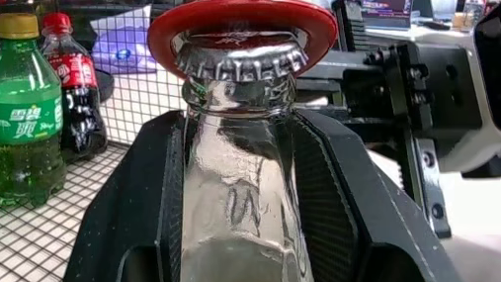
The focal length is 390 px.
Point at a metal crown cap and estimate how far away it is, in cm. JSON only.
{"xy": [237, 55], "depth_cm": 8.0}
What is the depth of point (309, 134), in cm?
8.3
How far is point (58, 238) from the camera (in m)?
0.294
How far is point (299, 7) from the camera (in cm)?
8.5
